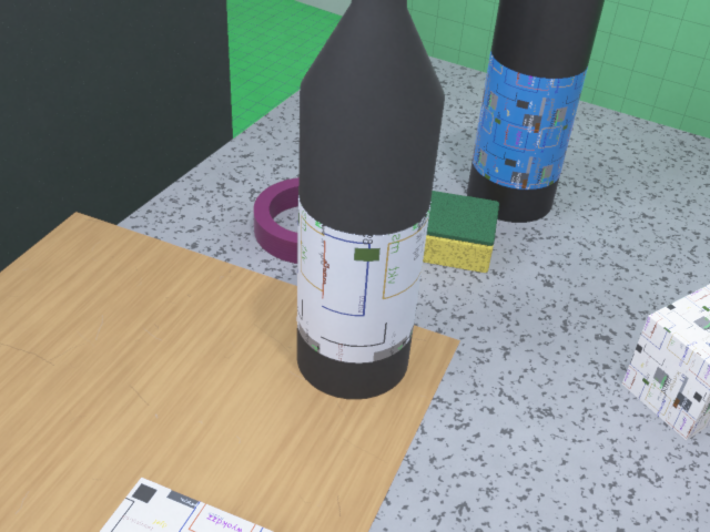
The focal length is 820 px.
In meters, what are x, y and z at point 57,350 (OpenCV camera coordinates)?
(-0.227, 0.065, 0.635)

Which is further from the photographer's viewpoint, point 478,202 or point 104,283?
point 478,202

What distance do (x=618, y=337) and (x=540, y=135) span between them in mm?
194

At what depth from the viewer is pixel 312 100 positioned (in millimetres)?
476

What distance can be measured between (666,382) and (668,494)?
8.2cm

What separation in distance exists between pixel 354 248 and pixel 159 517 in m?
0.206

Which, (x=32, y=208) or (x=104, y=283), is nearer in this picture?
(x=104, y=283)

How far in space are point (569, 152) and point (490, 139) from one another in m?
0.186

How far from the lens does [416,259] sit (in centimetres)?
55.0

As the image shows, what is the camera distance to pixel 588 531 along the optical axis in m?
0.536

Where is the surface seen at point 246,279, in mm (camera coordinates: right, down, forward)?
(-93, 12, 709)

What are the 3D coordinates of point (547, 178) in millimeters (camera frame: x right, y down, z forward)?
(183, -83, 771)

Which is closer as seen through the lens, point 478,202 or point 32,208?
point 478,202

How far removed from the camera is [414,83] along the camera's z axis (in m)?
0.465

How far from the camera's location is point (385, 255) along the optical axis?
52.5cm

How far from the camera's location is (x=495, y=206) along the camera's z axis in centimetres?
75.0

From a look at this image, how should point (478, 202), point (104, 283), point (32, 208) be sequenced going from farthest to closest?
point (32, 208) > point (478, 202) > point (104, 283)

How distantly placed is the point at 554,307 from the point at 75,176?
2.131 feet

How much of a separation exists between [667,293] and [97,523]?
507 mm

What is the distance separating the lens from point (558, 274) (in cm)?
73.9

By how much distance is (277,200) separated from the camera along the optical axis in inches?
30.49

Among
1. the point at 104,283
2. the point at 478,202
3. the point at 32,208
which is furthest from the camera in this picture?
the point at 32,208

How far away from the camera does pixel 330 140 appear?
1.565ft
